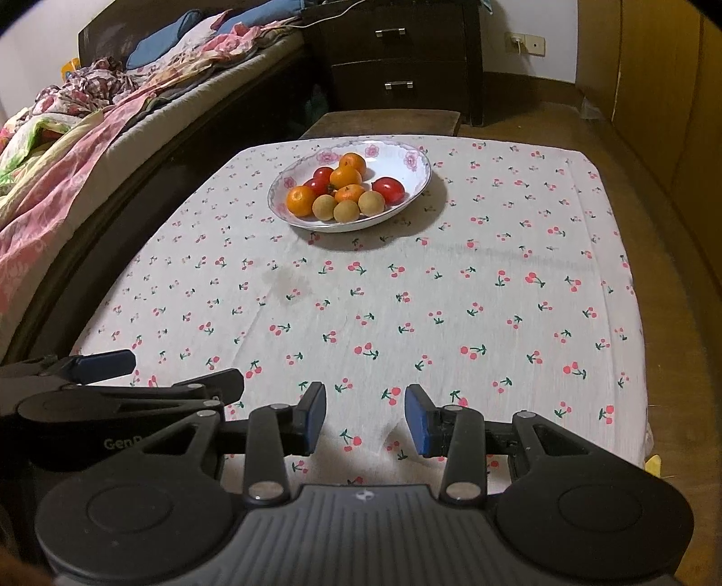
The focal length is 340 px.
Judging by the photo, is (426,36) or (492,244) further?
(426,36)

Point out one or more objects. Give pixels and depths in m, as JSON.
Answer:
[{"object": "oranges", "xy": [301, 201], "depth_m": 0.339}, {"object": "low wooden stool", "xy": [384, 122], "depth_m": 0.542}, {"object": "dark drawer cabinet", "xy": [397, 59], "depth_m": 0.861}]

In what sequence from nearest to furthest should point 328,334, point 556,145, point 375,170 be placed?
point 328,334, point 375,170, point 556,145

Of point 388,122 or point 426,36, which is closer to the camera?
point 388,122

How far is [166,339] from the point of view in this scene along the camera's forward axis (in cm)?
30.5

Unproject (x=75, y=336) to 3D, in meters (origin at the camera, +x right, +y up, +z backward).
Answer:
(-0.397, -0.031, -0.338)

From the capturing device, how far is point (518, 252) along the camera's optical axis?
0.290m

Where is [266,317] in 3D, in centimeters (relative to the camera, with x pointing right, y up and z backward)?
(-8.8, -0.3, -30.0)

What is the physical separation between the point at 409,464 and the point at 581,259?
9.46 inches

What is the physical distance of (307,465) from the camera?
8.46 inches

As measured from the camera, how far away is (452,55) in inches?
31.81

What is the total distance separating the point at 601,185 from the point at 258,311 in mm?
428

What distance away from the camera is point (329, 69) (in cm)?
93.1

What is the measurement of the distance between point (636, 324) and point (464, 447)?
0.838ft

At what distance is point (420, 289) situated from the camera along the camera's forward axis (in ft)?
0.943

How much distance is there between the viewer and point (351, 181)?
36.2 cm

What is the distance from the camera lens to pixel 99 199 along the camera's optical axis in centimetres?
36.2

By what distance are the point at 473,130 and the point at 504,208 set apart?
873 millimetres
